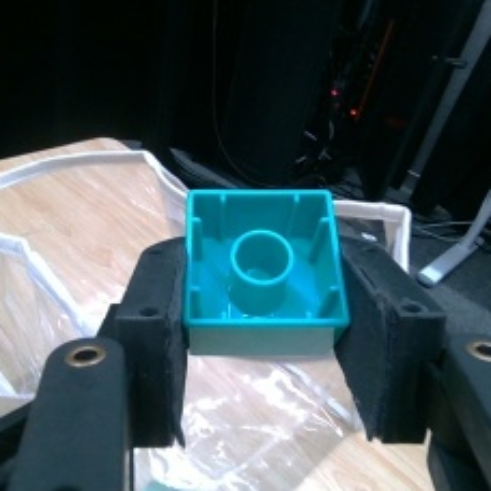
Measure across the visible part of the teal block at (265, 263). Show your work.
Actual span ≈ 3.5 cm
Opposite edges: (265, 192), (265, 354)
Span in the image = 354 - 192 = 162 px
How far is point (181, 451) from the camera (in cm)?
34.2
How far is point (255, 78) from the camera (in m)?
1.625
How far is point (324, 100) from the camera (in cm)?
201.2
